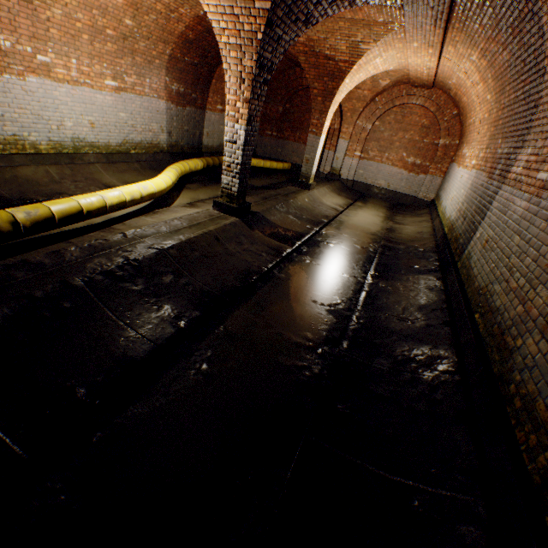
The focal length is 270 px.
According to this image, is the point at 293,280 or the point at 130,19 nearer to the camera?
the point at 293,280

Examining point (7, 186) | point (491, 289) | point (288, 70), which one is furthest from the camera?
point (288, 70)

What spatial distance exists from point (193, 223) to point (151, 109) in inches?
241

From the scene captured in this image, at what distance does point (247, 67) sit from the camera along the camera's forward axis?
15.6ft

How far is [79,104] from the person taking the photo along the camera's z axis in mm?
7031

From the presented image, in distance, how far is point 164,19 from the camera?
7.46 metres

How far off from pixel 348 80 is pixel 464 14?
3.74 meters

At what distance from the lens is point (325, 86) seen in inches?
335

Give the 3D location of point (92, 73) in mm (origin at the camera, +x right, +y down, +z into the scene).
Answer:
(-4654, -5135, 7008)

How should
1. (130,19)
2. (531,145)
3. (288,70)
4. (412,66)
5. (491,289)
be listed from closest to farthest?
1. (491,289)
2. (531,145)
3. (130,19)
4. (412,66)
5. (288,70)

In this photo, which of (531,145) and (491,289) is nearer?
(491,289)

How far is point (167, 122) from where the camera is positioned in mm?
9617

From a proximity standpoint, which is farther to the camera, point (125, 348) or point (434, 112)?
point (434, 112)

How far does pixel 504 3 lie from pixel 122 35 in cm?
824

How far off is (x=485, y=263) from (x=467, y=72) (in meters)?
6.48

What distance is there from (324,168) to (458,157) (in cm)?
609

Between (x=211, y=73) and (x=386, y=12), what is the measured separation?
22.5 ft

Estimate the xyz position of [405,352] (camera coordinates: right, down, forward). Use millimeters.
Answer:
(1697, 1011, 3537)

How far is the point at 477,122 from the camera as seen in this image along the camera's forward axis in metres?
8.00

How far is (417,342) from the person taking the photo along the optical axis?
3.67 metres

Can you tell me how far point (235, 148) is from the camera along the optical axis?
5.54 m

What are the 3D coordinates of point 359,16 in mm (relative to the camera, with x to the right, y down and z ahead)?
(1934, -5840, 6219)

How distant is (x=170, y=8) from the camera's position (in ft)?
23.7
